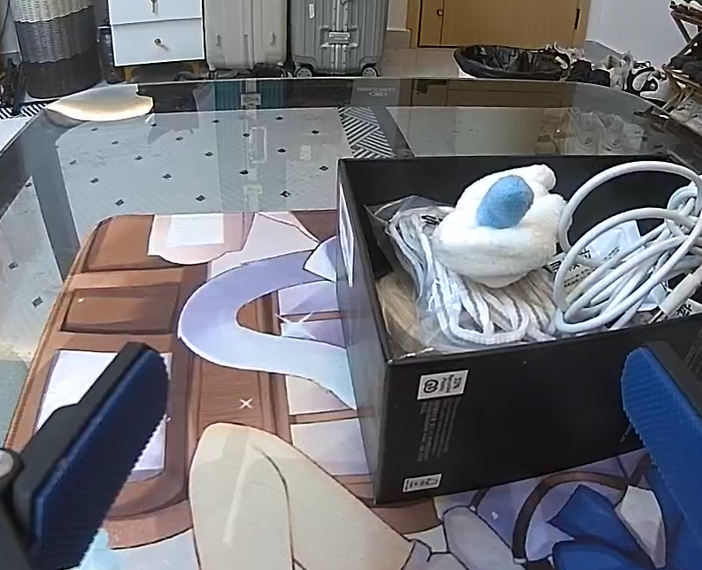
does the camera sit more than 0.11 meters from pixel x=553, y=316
yep

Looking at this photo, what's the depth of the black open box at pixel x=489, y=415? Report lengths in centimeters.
15.2 centimeters

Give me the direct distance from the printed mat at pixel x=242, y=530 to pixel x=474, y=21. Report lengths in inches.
99.2 inches

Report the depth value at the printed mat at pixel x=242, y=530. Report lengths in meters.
0.169 meters

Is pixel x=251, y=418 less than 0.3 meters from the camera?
yep

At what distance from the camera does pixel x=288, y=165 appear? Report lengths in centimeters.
39.8 centimeters

